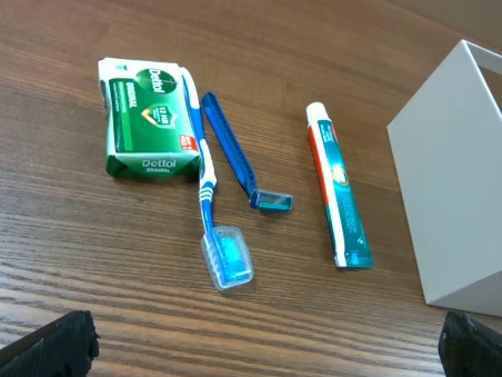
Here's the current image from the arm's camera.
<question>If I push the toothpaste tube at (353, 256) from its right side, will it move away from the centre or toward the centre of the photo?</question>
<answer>toward the centre</answer>
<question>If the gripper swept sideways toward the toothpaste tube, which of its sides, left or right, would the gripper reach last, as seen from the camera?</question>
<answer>right</answer>
